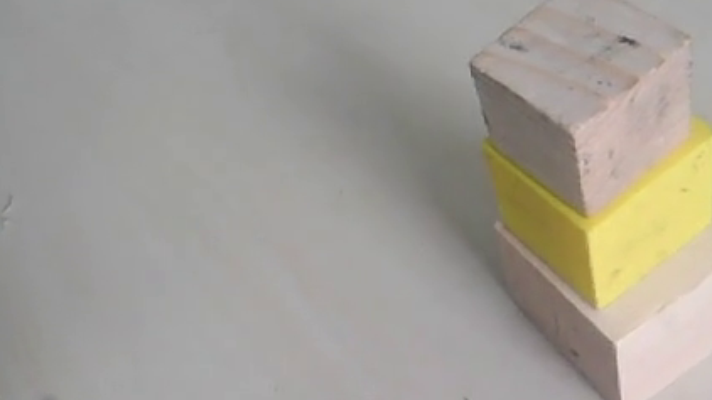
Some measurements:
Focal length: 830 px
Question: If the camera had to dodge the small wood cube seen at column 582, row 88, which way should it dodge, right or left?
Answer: left

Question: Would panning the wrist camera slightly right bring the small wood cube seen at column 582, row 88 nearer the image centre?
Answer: yes

